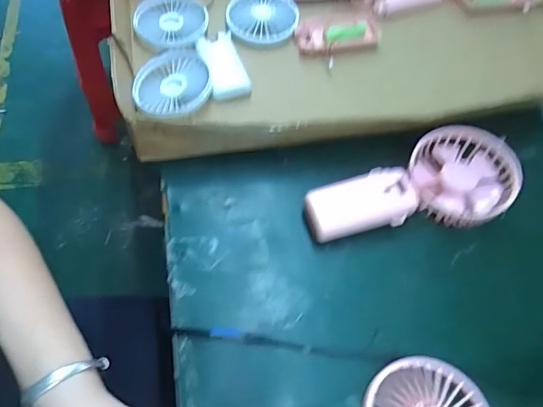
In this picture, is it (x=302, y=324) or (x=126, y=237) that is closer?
(x=302, y=324)

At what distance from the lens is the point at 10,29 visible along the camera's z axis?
137.4 centimetres

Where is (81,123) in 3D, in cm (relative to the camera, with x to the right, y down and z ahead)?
(-58.0, -24.3, 120.7)

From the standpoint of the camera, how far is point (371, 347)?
0.347 metres

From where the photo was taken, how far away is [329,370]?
33.3 centimetres

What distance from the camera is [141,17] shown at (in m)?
0.490

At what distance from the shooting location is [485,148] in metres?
0.414

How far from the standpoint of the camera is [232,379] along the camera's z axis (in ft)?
1.078

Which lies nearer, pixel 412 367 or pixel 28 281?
pixel 28 281

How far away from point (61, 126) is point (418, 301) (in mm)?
1200

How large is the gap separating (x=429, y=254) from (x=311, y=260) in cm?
11.0

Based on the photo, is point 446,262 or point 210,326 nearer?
point 210,326

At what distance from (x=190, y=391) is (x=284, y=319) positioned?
3.70 inches

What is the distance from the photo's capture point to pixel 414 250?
0.399 meters

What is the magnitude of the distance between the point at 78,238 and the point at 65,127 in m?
0.362

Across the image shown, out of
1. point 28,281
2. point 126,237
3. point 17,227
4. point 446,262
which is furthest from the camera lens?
point 126,237

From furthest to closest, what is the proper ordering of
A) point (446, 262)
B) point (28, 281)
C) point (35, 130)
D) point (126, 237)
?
point (35, 130), point (126, 237), point (446, 262), point (28, 281)

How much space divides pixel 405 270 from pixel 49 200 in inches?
44.17

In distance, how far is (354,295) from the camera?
0.369 m

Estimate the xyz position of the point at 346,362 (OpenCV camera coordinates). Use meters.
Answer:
(0.058, 0.125, 0.337)

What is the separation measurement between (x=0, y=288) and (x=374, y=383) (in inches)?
10.93

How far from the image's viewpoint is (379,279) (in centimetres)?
38.0

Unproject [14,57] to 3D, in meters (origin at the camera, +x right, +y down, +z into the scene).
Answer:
(-0.926, -0.526, 1.395)
